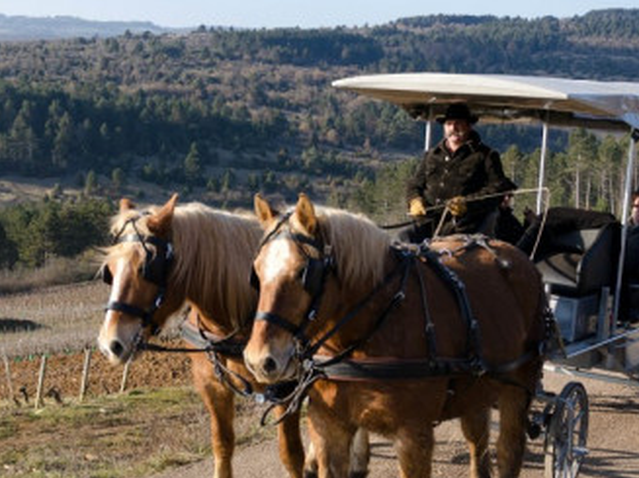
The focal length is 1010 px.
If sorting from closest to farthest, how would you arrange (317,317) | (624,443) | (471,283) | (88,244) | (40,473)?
(317,317)
(471,283)
(40,473)
(624,443)
(88,244)

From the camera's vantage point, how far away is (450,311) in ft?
21.3

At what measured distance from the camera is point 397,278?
6.15 m

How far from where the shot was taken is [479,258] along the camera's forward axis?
7338 millimetres

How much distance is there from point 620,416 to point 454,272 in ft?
16.2

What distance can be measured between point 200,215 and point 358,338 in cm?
134

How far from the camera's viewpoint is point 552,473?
26.6 feet

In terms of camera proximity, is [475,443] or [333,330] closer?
[333,330]

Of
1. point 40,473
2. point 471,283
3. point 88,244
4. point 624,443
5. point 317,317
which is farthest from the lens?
point 88,244

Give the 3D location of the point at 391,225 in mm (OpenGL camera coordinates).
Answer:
(654, 124, -9387)

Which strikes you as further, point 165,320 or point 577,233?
point 577,233

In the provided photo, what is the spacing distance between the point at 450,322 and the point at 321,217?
1182 mm

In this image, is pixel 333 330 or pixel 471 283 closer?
pixel 333 330

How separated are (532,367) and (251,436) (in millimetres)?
3108

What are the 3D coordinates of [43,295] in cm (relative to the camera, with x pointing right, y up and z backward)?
(-1405, -290, -5019)

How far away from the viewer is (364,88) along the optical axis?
966cm

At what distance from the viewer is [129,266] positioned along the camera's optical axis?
6.01 metres

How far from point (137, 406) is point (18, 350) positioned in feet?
54.4

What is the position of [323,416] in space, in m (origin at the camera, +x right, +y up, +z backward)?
(0.02, -1.08, -6.12)

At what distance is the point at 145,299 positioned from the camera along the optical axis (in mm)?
6015

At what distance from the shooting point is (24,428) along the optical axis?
11872 mm

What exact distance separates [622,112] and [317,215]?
367 cm

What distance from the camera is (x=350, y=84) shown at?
31.9 feet
